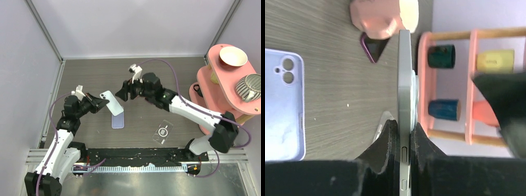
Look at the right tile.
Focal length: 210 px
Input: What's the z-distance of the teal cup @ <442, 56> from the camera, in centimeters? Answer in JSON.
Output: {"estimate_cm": 69.8}
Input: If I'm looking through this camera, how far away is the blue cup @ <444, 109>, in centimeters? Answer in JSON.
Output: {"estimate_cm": 73.2}
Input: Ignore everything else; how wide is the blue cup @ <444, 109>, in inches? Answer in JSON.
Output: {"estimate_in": 2.9}
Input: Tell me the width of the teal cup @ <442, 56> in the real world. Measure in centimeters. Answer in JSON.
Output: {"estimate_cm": 9.8}
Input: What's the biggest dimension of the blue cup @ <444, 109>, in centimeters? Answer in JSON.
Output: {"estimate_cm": 11.9}
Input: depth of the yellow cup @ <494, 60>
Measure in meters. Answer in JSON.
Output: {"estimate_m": 0.645}
